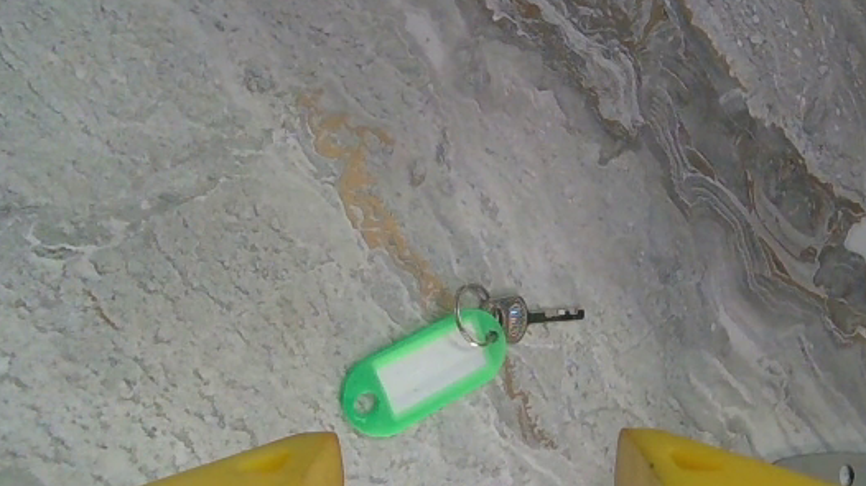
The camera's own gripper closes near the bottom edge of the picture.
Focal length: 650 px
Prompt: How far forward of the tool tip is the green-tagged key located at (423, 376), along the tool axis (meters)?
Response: About 0.071 meters, forward only.

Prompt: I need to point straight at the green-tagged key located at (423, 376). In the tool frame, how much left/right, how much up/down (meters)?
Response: It's 0.014 meters to the left and 0.041 meters down.

